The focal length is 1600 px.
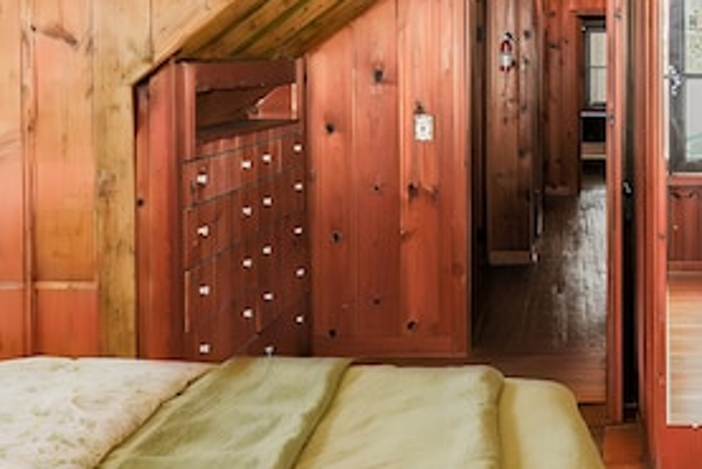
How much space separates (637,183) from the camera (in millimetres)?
5759

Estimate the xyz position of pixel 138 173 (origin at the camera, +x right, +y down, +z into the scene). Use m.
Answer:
(-0.64, -0.18, 4.86)

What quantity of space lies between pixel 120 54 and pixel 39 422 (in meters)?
1.91

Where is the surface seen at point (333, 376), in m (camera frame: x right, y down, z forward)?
(-0.04, 0.33, 3.74)

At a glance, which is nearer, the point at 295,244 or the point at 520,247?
the point at 295,244

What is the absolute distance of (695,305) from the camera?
4.71m

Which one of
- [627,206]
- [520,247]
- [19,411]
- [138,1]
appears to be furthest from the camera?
[520,247]

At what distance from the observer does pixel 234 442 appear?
10.3 feet

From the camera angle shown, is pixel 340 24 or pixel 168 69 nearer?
pixel 168 69

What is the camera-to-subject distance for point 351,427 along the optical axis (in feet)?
11.0

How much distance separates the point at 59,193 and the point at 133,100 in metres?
0.36

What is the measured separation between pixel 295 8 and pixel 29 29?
1213 millimetres

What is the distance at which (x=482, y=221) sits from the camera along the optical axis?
10424 millimetres

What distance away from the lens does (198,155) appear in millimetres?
5101

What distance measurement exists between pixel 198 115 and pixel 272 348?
1184 millimetres

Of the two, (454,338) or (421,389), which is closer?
(421,389)

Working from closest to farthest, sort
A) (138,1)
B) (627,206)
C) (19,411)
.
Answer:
(19,411)
(138,1)
(627,206)

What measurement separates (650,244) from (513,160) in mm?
5406

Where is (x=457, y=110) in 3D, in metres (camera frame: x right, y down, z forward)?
(0.47, -0.55, 7.07)

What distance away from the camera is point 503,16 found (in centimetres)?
1063

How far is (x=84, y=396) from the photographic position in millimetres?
3346

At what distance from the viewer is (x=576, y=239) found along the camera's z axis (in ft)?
38.2

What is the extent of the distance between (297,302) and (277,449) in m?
3.89
